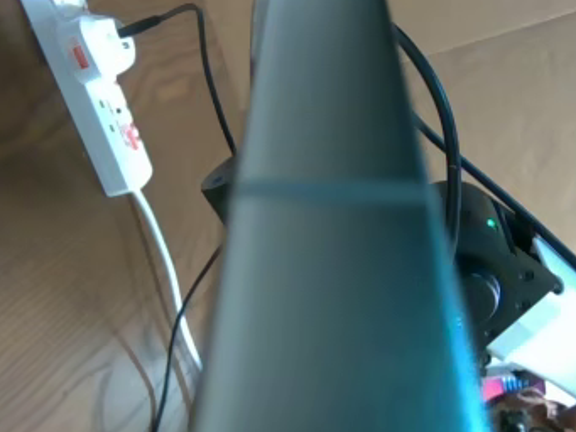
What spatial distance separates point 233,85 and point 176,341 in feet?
1.584

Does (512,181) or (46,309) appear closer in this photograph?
(46,309)

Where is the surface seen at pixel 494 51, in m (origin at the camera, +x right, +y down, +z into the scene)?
(0.299, -0.239, 0.784)

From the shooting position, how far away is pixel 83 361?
42.5 cm

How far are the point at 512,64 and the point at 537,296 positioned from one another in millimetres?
623

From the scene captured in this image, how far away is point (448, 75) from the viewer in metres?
0.810

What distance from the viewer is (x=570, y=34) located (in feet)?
2.466

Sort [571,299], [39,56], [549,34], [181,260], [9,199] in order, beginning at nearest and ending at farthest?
1. [571,299]
2. [9,199]
3. [39,56]
4. [181,260]
5. [549,34]

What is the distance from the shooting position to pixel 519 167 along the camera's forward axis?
0.824 m

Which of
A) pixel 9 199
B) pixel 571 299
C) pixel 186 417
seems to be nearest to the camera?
pixel 571 299

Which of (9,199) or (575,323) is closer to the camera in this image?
(575,323)

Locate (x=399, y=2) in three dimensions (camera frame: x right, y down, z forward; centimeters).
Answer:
(16.4, -31.2, 79.6)

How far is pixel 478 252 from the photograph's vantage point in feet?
0.832

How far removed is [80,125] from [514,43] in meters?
0.608

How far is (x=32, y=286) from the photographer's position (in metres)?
0.395

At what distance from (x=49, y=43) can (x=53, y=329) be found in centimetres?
23.3

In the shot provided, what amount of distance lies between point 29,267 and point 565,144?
731mm

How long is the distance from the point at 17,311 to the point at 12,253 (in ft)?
0.131

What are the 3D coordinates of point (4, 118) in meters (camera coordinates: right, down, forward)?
(-0.207, -0.071, 0.406)

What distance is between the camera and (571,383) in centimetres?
28.5

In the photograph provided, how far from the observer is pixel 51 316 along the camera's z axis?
406 millimetres

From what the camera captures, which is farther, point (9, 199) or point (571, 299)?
point (9, 199)

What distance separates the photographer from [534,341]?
0.890 ft
